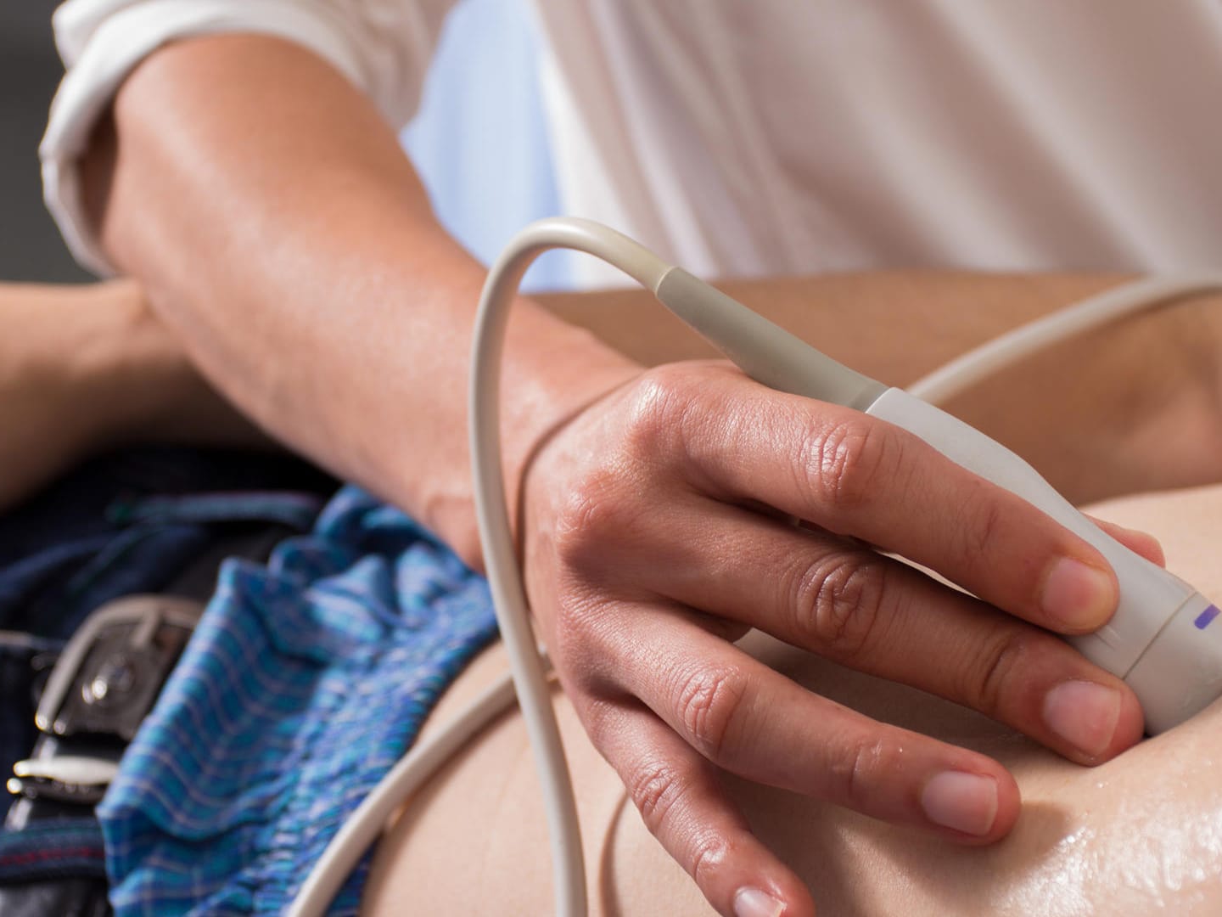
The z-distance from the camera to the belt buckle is 335 millimeters.
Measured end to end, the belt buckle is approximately 55 millimeters.
